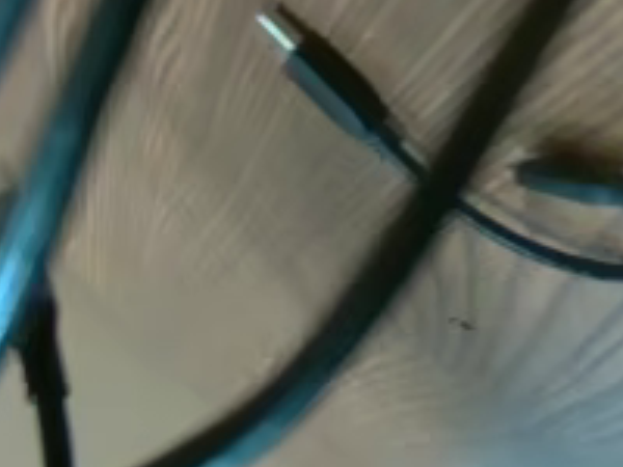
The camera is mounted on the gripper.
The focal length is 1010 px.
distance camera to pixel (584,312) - 27.5cm
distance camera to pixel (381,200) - 31.4cm
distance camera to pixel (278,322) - 50.6cm
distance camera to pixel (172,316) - 69.5cm
